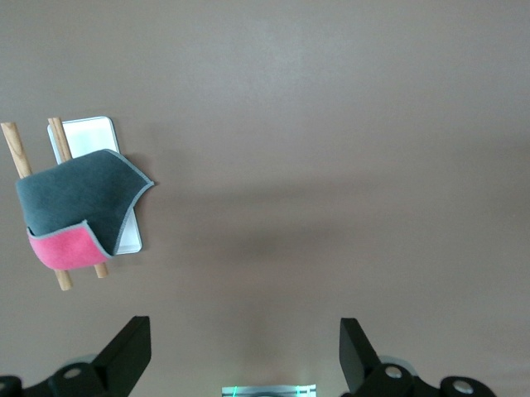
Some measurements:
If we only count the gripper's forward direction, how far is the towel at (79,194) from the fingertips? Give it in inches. 11.0 in
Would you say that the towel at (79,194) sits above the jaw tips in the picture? yes
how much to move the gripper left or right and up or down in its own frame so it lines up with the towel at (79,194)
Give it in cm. 24.9 cm left, then 4.8 cm up
